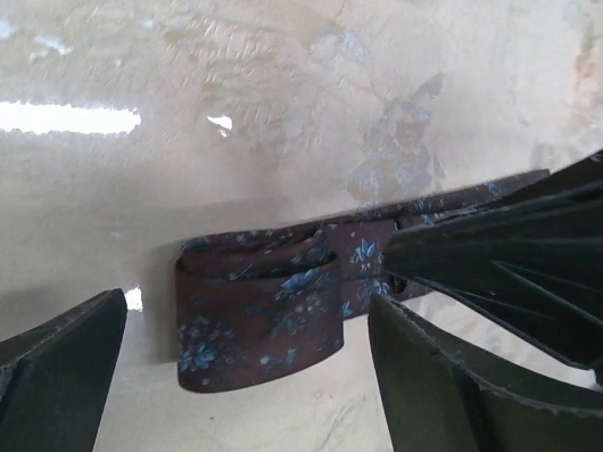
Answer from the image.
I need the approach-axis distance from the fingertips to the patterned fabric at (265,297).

Around 1.6 centimeters.

